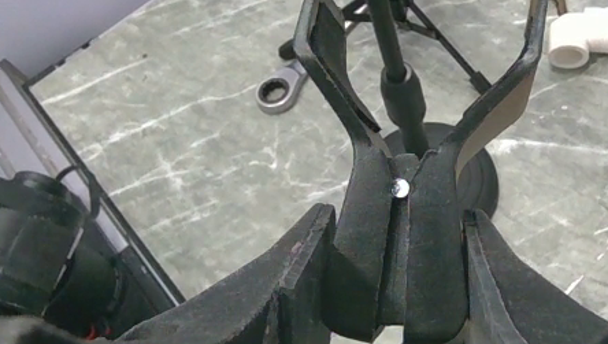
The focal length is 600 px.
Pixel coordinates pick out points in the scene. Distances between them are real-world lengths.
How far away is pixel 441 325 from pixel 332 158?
397 millimetres

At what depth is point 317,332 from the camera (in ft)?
0.386

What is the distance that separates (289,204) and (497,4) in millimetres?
267

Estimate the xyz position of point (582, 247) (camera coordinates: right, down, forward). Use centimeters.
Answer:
(20.2, 5.6, 40.5)

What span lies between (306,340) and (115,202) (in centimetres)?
46.5

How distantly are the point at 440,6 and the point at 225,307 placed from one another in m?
0.513

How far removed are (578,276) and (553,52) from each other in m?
0.186

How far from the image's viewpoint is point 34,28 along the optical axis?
66.4cm

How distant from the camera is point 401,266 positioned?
0.118 metres

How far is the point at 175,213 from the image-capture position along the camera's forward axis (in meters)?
0.523

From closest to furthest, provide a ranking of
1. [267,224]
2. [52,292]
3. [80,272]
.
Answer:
[52,292] < [80,272] < [267,224]

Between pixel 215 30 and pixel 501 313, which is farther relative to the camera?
pixel 215 30

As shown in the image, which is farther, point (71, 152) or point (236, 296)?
point (71, 152)

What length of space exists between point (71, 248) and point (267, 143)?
18.0 cm

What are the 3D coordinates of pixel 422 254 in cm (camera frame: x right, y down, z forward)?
(2.3, 1.6, 11.4)

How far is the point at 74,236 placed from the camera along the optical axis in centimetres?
40.7

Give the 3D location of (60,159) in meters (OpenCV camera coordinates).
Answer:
(-0.212, -0.012, 0.584)

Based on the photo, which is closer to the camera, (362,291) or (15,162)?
(362,291)

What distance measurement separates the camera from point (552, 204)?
427 millimetres

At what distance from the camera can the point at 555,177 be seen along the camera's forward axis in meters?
0.435

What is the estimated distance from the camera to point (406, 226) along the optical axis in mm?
121

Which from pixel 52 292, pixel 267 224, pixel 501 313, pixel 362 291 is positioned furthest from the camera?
pixel 267 224

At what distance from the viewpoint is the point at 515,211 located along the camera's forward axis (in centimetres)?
43.3
